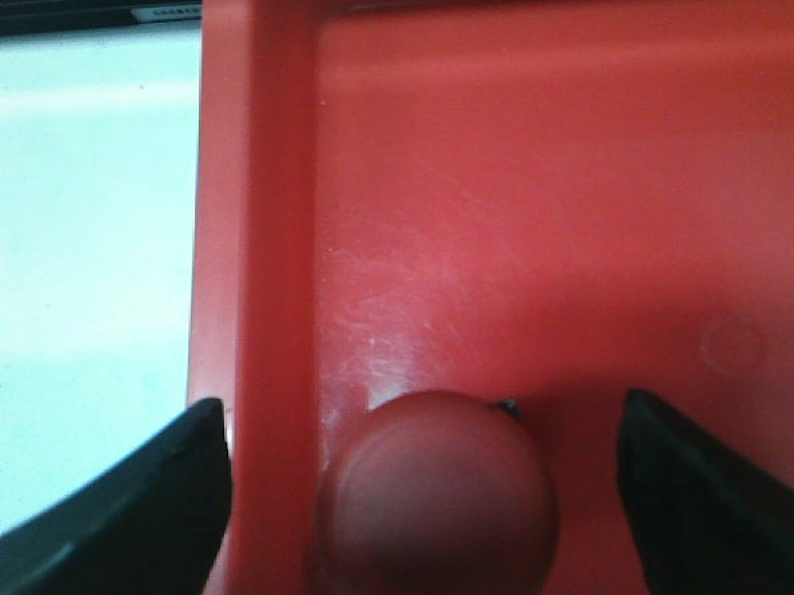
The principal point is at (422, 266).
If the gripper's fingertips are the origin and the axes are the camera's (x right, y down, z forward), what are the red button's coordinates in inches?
(0.0, 0.1, -0.6)
